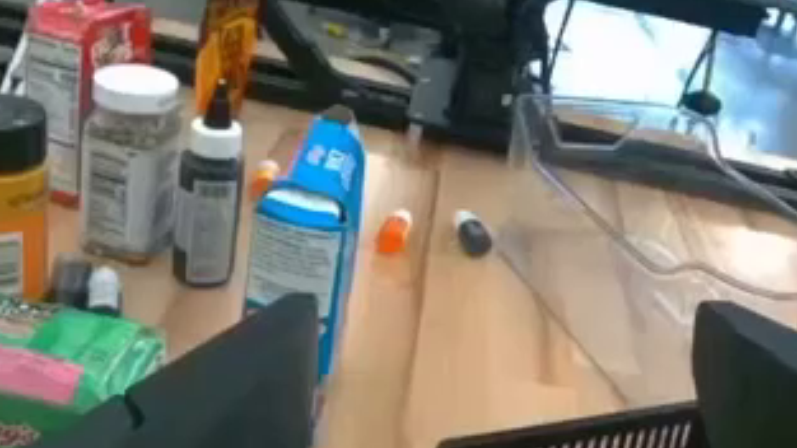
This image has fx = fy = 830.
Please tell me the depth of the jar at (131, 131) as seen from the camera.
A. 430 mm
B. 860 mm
A
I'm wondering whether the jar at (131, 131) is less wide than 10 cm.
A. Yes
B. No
A
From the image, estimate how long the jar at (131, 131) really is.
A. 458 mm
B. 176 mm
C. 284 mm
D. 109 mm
D
